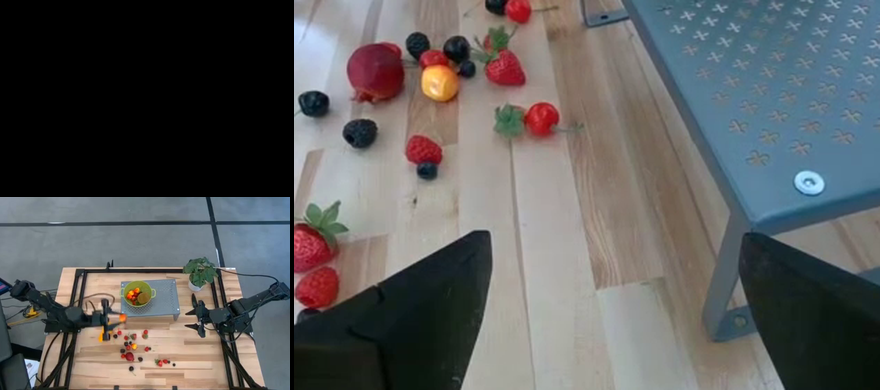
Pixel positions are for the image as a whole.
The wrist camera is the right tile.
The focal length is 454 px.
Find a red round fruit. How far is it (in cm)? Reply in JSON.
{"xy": [376, 71], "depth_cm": 38.3}
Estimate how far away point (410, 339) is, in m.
0.067
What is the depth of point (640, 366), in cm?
24.9
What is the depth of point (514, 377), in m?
0.254
